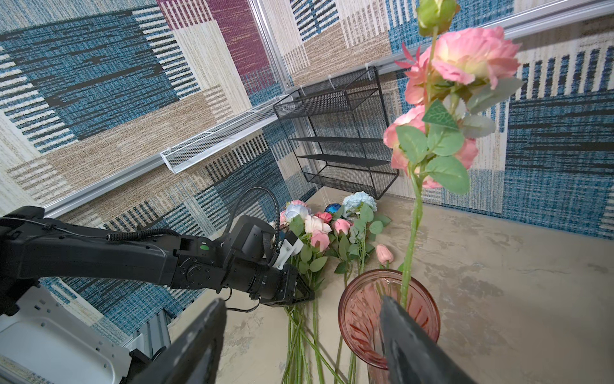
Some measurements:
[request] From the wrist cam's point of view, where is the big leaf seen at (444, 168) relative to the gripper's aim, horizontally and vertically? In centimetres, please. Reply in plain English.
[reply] Correction is 11.1 centimeters right and 2.6 centimeters up.
